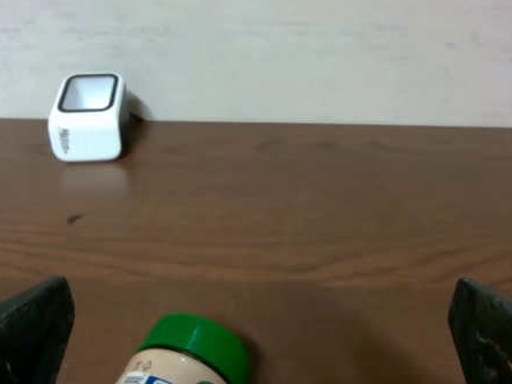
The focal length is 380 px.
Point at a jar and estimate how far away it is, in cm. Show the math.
Location: (193, 353)
Edge pixels: (138, 348), (245, 348)
Size in pixels = 245 - 138 = 107 px
Real size ≈ 6.0 cm
Distance from the camera = focal length · real size / size in pixels = 380 · 6.0 / 107 = 21.3 cm
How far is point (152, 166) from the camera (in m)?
0.495
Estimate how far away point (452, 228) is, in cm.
38.8
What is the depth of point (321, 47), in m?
0.556
